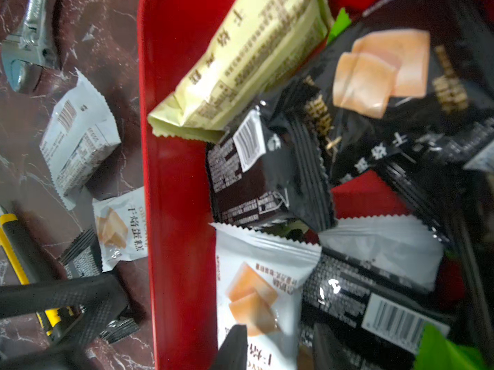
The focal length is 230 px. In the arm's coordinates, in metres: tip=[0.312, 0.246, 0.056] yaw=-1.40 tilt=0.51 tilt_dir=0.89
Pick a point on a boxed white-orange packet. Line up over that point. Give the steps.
Boxed white-orange packet: pixel (257, 279)
Where the gripper would land: (281, 332)
Gap right in the image ≈ -0.012 m
Gap up in the image ≈ 0.020 m
Image right, in the arm's axes = (cos(yaw), sin(yaw)) = (cos(-1.40), sin(-1.40)) = (0.170, -0.985)
Image up, in the arm's axes = (-sin(yaw), cos(yaw)) = (0.985, 0.170)
Move = gap right · image right + gap up · image up = -0.012 · (0.170, -0.985) + 0.020 · (0.985, 0.170) = (0.018, 0.015) m
Goal = tip + move = (0.312, 0.246) + (0.018, 0.015) = (0.330, 0.261) m
Length of the move = √(0.018² + 0.015²) = 0.023 m
Lined up before moving (within 0.02 m)? 0.023 ≥ 0.02, so no
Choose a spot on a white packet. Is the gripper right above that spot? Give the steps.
White packet: pixel (77, 135)
Where the gripper would land: (281, 332)
Gap right in the image ≈ -0.166 m
Gap up in the image ≈ 0.089 m
Image right, in the arm's axes = (cos(yaw), sin(yaw)) = (cos(-1.40), sin(-1.40)) = (0.170, -0.985)
Image up, in the arm's axes = (-sin(yaw), cos(yaw)) = (0.985, 0.170)
Move = gap right · image right + gap up · image up = -0.166 · (0.170, -0.985) + 0.089 · (0.985, 0.170) = (0.059, 0.179) m
Goal = tip + move = (0.312, 0.246) + (0.059, 0.179) = (0.371, 0.425) m
Length of the move = √(0.059² + 0.179²) = 0.188 m
Lined up (within 0.02 m)? 0.188 ≥ 0.02, so no
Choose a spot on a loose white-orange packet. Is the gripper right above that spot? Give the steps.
Loose white-orange packet: pixel (120, 229)
Where the gripper would land: (281, 332)
Gap right in the image ≈ -0.132 m
Gap up in the image ≈ 0.026 m
Image right, in the arm's axes = (cos(yaw), sin(yaw)) = (cos(-1.40), sin(-1.40)) = (0.170, -0.985)
Image up, in the arm's axes = (-sin(yaw), cos(yaw)) = (0.985, 0.170)
Move = gap right · image right + gap up · image up = -0.132 · (0.170, -0.985) + 0.026 · (0.985, 0.170) = (0.003, 0.134) m
Goal = tip + move = (0.312, 0.246) + (0.003, 0.134) = (0.315, 0.380) m
Length of the move = √(0.003² + 0.134²) = 0.134 m
Lined up (within 0.02 m)? 0.134 ≥ 0.02, so no
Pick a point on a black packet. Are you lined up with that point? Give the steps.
Black packet: pixel (82, 259)
Where the gripper would land: (281, 332)
Gap right in the image ≈ -0.183 m
Gap up in the image ≈ -0.002 m
Image right, in the arm's axes = (cos(yaw), sin(yaw)) = (cos(-1.40), sin(-1.40)) = (0.170, -0.985)
Image up, in the arm's axes = (-sin(yaw), cos(yaw)) = (0.985, 0.170)
Move = gap right · image right + gap up · image up = -0.183 · (0.170, -0.985) + (-0.002) · (0.985, 0.170) = (-0.033, 0.180) m
Goal = tip + move = (0.312, 0.246) + (-0.033, 0.180) = (0.279, 0.426) m
Length of the move = √((-0.033)² + 0.180²) = 0.183 m
Lined up (within 0.02 m)? 0.183 ≥ 0.02, so no
